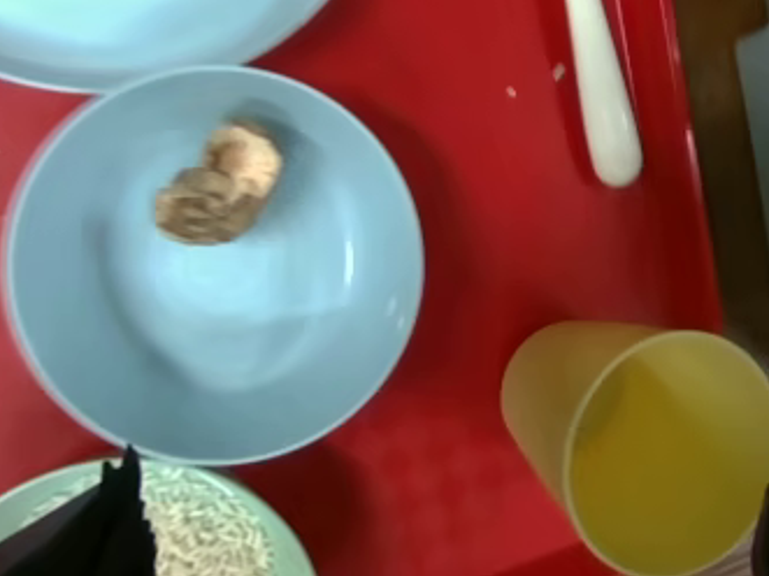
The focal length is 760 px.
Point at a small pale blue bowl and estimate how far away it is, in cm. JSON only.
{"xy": [217, 347], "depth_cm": 26.1}
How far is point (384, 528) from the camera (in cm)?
29.1
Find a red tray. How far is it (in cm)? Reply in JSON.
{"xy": [419, 509], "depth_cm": 29.4}
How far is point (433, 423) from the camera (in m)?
0.293
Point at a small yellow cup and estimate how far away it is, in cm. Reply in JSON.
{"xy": [642, 409], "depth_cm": 27.7}
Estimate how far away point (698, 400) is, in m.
0.256
